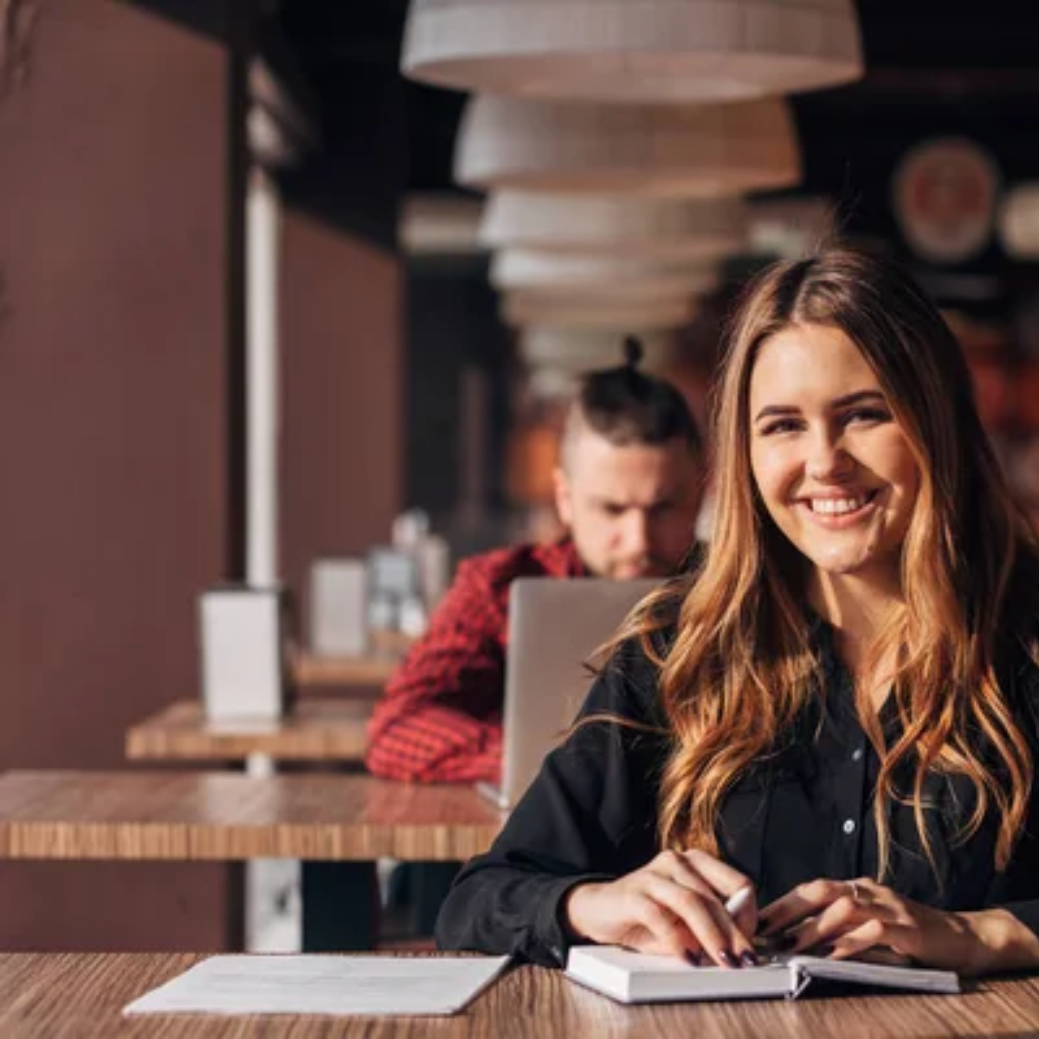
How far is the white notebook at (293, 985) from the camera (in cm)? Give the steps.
Opposite edges: (160, 985), (491, 985)
True size ≈ 29.5 cm
Size in the image = 491 - 160 = 331 px
Focal length ≈ 2570 px
Distance = focal length · true size / size in the image = 2570 · 29.5 / 331 = 229.0 cm
